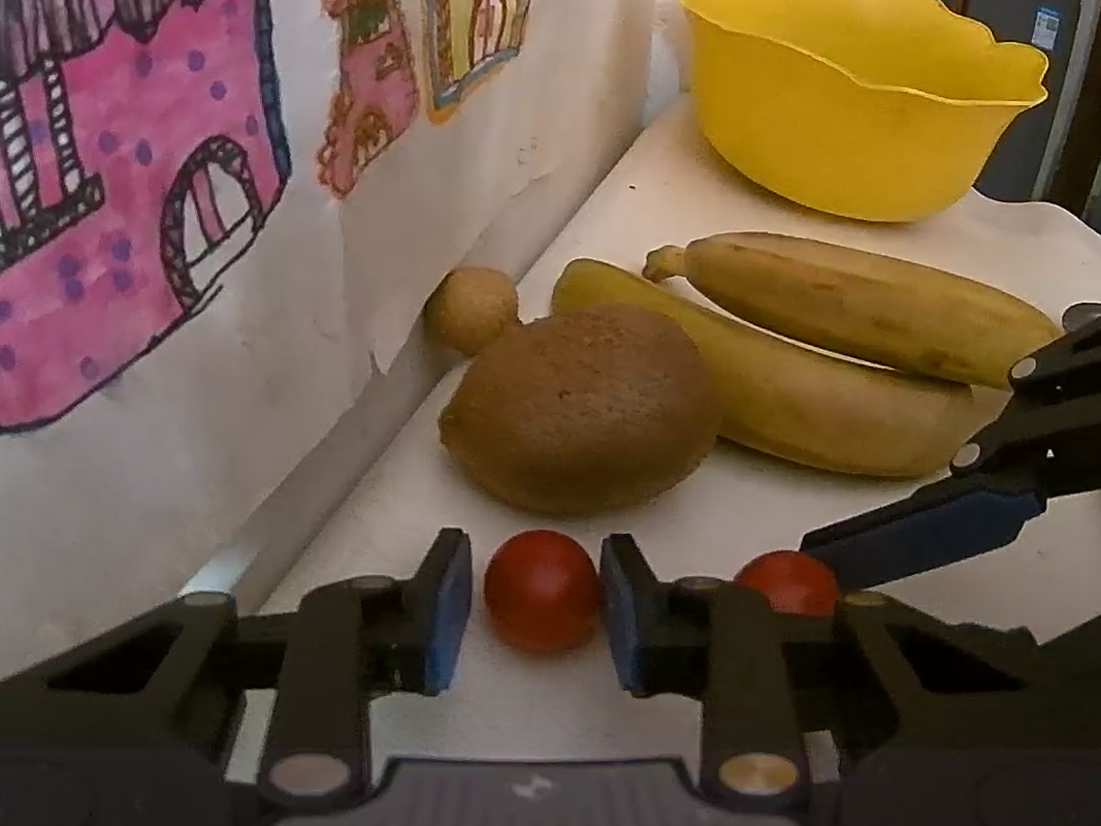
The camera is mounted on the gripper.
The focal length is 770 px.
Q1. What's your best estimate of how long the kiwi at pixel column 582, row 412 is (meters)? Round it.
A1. My estimate is 0.07 m.

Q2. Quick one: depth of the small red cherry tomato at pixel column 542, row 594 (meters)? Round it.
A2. Roughly 0.15 m.

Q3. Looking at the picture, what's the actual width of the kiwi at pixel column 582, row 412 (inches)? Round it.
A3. I'd estimate 2 in.

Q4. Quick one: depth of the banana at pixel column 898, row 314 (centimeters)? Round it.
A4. Around 19 cm.

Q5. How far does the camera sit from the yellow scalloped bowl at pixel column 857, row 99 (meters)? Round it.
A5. 0.29 m from the camera.

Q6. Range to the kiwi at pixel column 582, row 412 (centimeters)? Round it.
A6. The camera is 17 cm from the kiwi at pixel column 582, row 412.

